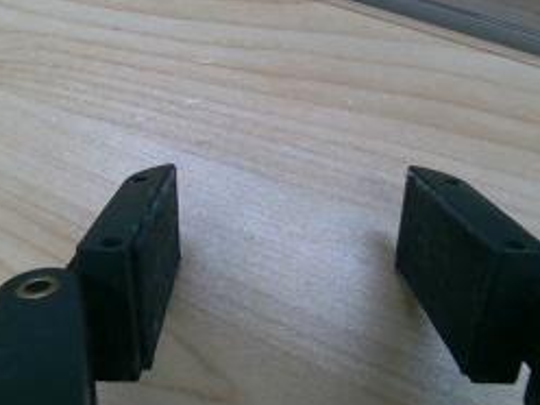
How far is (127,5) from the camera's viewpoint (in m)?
0.144

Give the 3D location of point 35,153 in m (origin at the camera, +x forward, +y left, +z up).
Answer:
(0.118, 0.060, 0.013)

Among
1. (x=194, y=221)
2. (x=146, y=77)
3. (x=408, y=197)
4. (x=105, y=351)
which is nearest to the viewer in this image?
(x=105, y=351)

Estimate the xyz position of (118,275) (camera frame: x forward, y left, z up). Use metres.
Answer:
(0.064, 0.021, -0.010)

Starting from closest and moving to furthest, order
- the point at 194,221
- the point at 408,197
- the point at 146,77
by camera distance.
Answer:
1. the point at 408,197
2. the point at 194,221
3. the point at 146,77

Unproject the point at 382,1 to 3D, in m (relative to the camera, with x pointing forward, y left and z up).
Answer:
(0.147, -0.035, 0.063)

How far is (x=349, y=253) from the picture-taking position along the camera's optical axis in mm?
108

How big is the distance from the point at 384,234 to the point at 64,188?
0.254ft

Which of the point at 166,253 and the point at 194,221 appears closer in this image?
the point at 166,253

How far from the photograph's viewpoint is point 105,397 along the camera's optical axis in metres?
0.092

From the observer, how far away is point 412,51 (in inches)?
5.46

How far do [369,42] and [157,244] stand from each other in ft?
0.314

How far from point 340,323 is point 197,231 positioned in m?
0.038

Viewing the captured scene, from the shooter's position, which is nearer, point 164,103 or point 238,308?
point 238,308

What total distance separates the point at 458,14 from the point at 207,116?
8.3 cm

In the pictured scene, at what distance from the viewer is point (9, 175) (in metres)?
0.115

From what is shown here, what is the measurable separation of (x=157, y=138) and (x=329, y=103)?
47mm

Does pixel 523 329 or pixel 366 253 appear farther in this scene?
pixel 366 253

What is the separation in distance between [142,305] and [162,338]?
0.034 m

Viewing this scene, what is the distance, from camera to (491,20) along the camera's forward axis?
0.143 m

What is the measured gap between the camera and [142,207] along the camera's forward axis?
74mm

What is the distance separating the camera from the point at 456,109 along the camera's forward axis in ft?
0.422

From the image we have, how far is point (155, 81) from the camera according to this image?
5.13 inches
